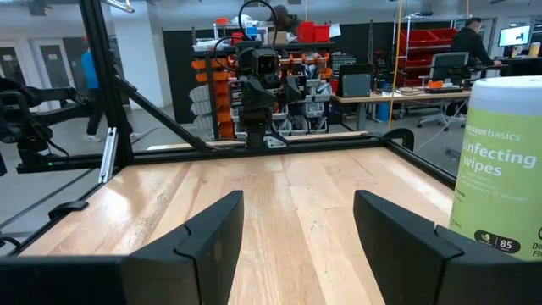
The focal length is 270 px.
**Question:** Say whether I should move up or down, in my camera's view, to point at the wipes can at pixel [495, 217].
**Answer:** down

**Question:** distance camera the wipes can at pixel [495, 217]
(in cm)
**Answer:** 30.3

**Question:** Estimate how far the wipes can at pixel [495, 217] sits to the left or right of the gripper tips. (in cm) Count right as positive.
**Answer:** 23.9

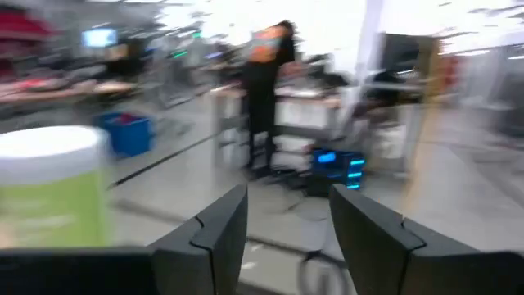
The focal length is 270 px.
**Question:** distance camera the white cap at pixel [47, 154]
(in cm)
**Answer:** 25.5

**Question:** Estimate how far the white cap at pixel [47, 154] sits to the left or right of the gripper tips. (in cm) Positive means right.
**Answer:** -22.1

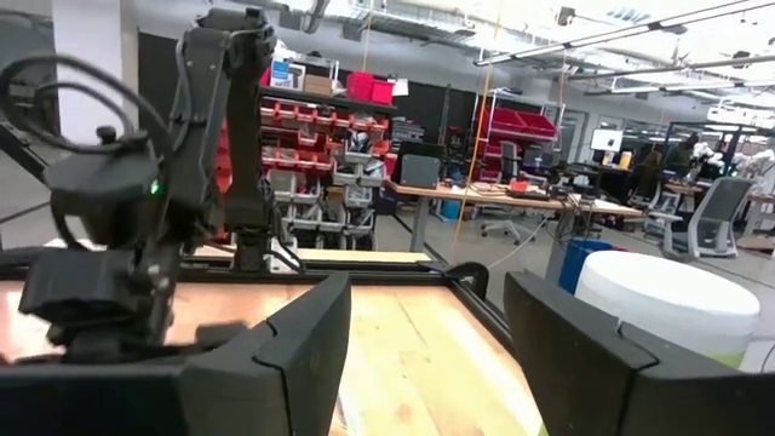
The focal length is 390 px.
**Question:** distance camera the white lid at pixel [655, 290]
(in cm)
**Answer:** 25.0

**Question:** Estimate how far the white lid at pixel [655, 290] sits to the left or right of the gripper tips. (in cm) Positive means right.
**Answer:** 16.1

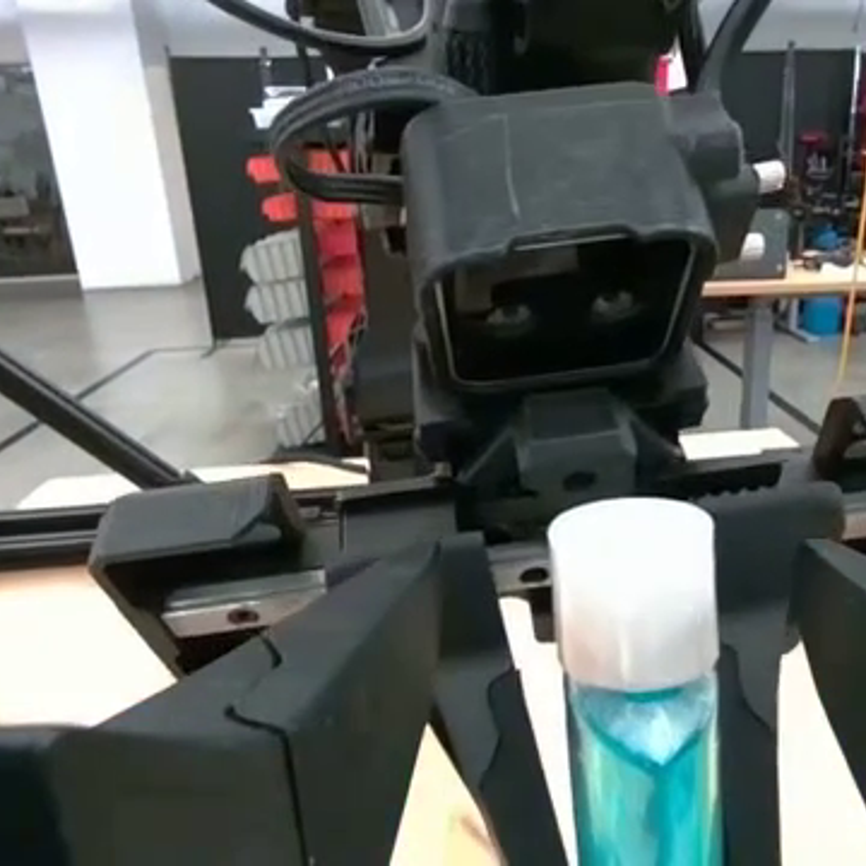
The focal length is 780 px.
**Question:** distance camera the white cap at pixel [631, 544]
(in cm)
**Answer:** 10.1

**Question:** Estimate how far the white cap at pixel [631, 544] sits to the left or right of the gripper tips. (in cm) Count right as positive.
**Answer:** 0.1

